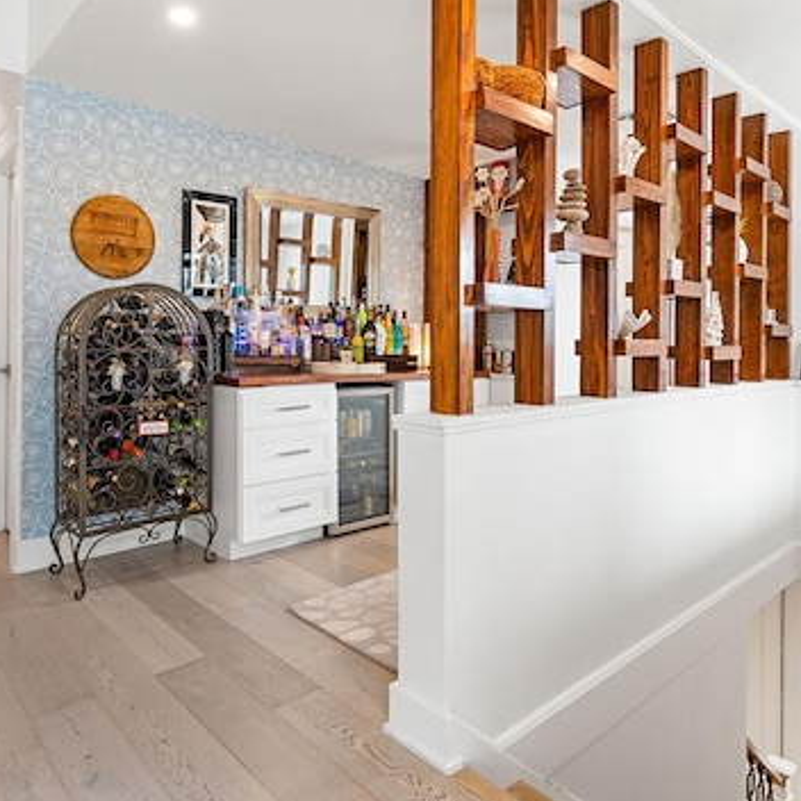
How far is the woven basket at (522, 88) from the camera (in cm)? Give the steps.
Opposite edges: (492, 70), (546, 92)
Real size ~ 16.7 cm
Size in the image = sqrt((546 - 492)**2 + (92 - 70)**2) = 58 px
Focal length ~ 620 px
Distance = focal length * real size / size in the image = 620 * 16.7 / 58 = 178.5 cm
